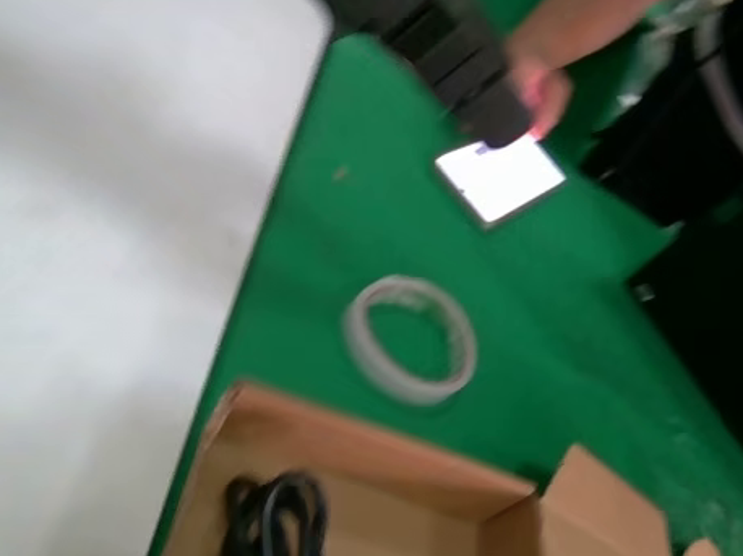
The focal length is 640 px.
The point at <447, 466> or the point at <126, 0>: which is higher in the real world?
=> point at <447, 466>
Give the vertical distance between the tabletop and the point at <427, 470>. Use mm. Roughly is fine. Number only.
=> 36
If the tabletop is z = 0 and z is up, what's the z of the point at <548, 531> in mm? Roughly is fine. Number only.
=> 48
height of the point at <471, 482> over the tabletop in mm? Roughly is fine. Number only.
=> 39
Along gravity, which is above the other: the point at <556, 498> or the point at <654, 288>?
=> point at <556, 498>
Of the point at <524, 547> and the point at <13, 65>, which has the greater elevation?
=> point at <524, 547>
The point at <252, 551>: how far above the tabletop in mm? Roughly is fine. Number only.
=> 18
